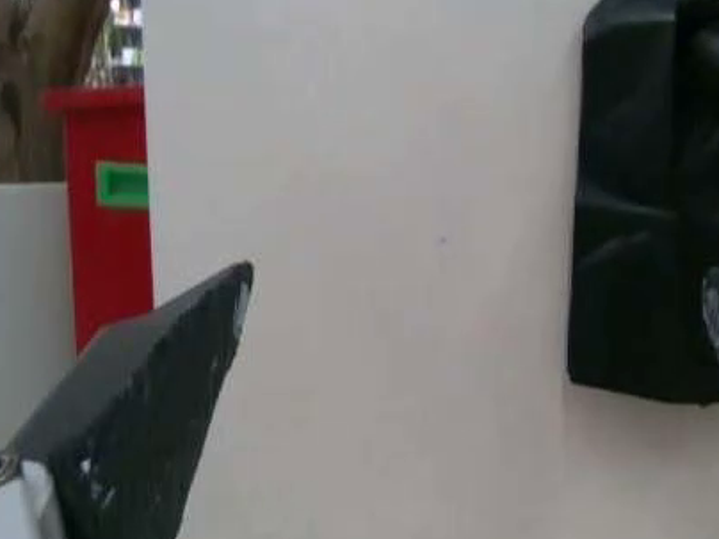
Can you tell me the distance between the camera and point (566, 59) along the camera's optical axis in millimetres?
492

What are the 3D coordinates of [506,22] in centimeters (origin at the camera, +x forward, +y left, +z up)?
(49.5, -12.9, 16.2)

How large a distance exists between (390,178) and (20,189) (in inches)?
20.64

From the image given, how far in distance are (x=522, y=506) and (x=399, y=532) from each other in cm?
12.4

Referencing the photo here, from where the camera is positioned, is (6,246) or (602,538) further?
(6,246)

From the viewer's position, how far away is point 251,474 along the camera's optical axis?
583 millimetres

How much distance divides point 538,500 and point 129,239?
0.52 m

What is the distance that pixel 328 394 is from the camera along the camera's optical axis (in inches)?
22.18

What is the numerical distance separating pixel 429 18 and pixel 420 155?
89 mm

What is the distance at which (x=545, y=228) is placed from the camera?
0.51m

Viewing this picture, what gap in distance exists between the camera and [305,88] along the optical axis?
529mm

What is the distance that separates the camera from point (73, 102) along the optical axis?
71.7 centimetres

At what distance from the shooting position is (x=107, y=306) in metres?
0.73

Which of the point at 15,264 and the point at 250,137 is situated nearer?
the point at 250,137

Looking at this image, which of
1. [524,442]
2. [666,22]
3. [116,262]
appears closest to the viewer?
[666,22]

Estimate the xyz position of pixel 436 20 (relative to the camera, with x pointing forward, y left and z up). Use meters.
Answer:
(0.504, -0.069, 0.163)

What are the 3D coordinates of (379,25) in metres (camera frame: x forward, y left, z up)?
(0.511, -0.019, 0.160)

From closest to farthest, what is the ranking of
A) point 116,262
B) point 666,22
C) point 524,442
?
point 666,22, point 524,442, point 116,262

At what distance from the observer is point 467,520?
56.1 cm

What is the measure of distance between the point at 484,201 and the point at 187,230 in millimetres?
279

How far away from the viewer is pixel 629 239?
0.47m

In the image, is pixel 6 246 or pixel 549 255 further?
pixel 6 246

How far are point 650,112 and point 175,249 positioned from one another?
1.431 ft
